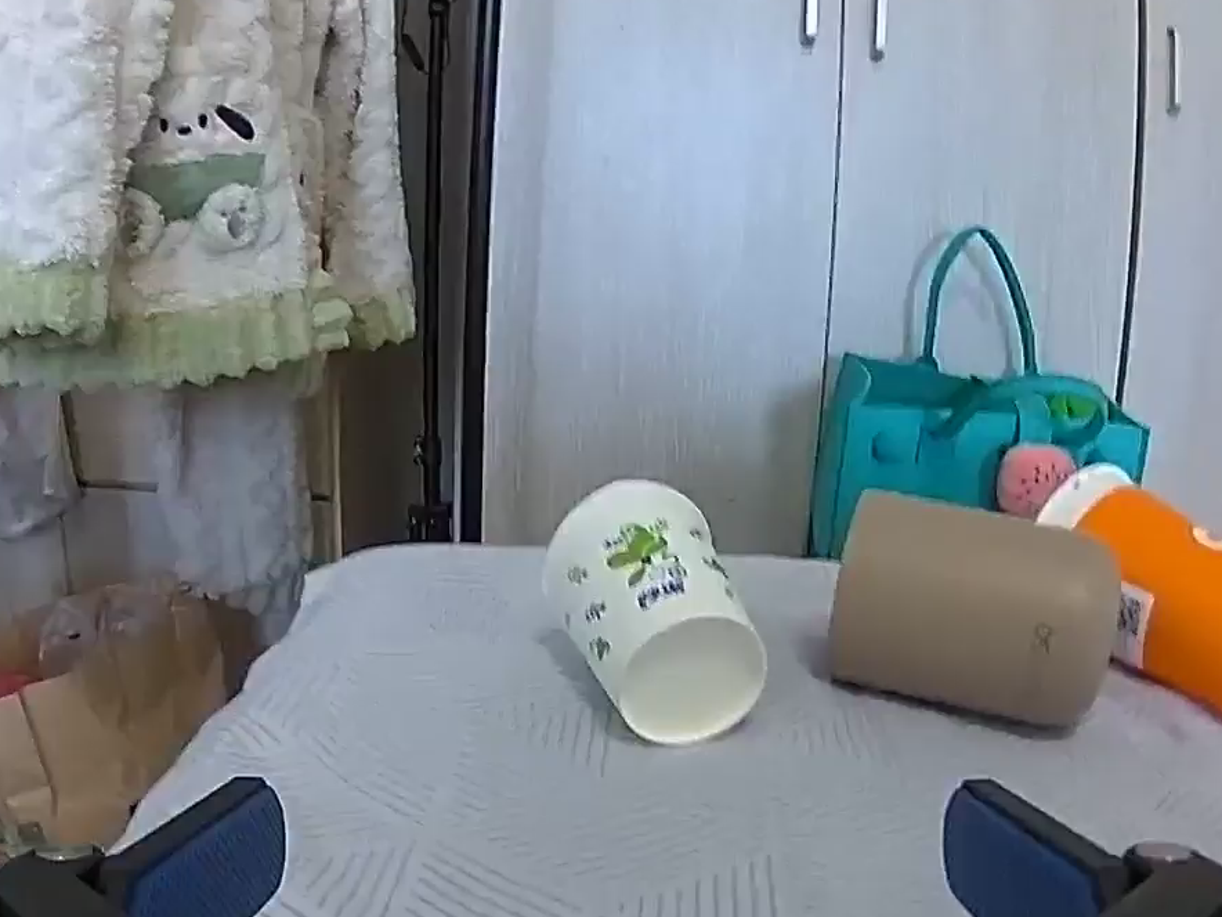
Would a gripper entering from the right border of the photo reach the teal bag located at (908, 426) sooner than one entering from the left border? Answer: Yes
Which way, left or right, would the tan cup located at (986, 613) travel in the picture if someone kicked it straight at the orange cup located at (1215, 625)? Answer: Right
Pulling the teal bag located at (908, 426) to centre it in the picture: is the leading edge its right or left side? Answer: Left
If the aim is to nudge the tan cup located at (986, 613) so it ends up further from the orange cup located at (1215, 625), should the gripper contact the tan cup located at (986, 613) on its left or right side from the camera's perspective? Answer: Right
